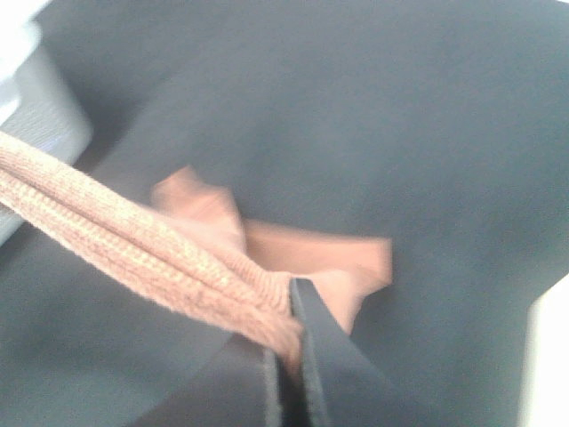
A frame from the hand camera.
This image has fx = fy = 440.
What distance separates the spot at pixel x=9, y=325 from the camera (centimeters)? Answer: 53.3 cm
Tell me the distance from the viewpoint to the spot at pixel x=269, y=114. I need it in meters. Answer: 0.662 m
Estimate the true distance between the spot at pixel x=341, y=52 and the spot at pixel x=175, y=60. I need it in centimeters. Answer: 26.4 cm
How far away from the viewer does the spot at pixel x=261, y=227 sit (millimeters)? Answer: 577 mm
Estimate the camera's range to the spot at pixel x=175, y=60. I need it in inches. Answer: 28.0 in
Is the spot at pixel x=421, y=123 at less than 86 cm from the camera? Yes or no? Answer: yes
